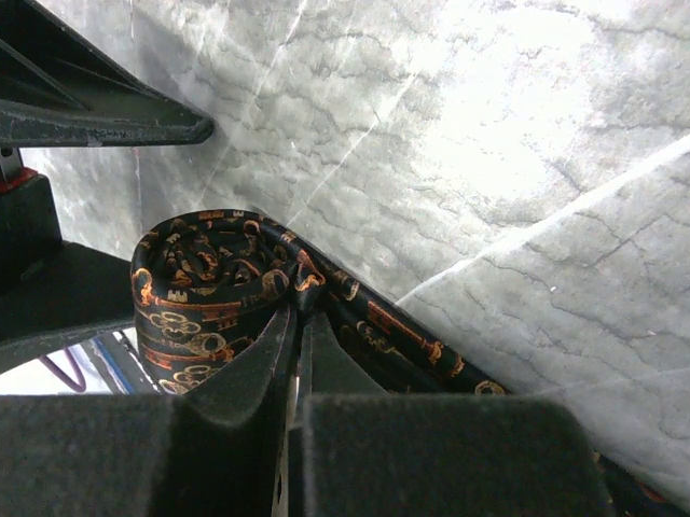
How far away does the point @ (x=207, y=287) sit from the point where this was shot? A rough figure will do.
14 centimeters

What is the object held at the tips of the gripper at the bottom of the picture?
It is a piece of black fabric printed with an orange and tan pattern.

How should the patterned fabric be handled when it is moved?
It should be gripped firmly by a fold and lifted slowly so that it does not slip or snag.

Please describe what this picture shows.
The picture shows a dark gripper pinching a bunched black fabric with an orange and tan pattern above a grey, marble-like surface, with another dark piece of equipment at the left and some cables at the lower left.

